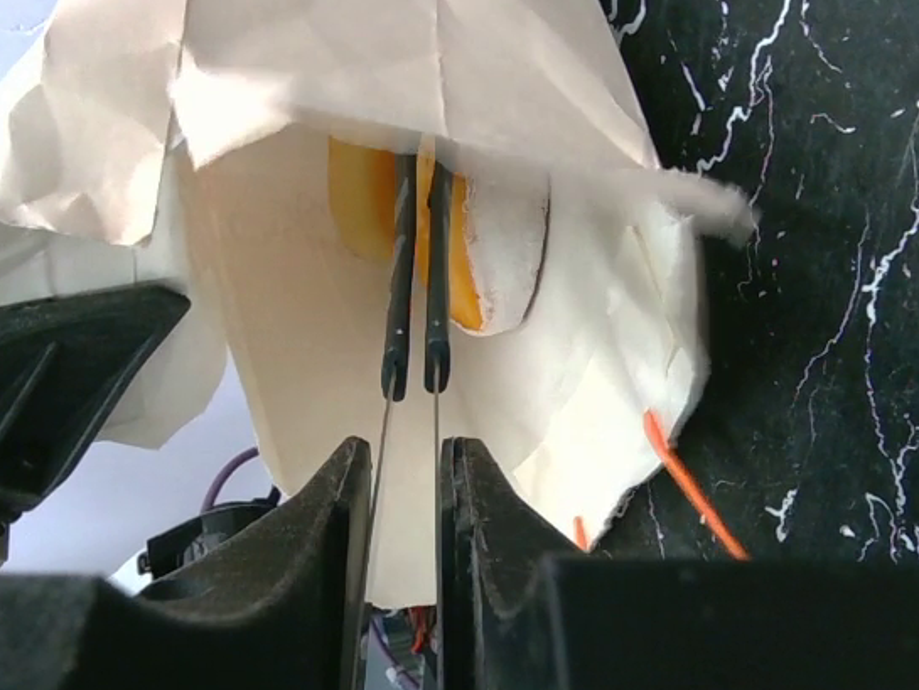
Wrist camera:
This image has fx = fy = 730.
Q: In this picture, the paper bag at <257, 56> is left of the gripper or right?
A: left
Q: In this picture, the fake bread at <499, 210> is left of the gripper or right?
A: right
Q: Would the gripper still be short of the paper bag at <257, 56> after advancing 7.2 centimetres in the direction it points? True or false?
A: False.
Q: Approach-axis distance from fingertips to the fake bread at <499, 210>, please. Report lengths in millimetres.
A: 148
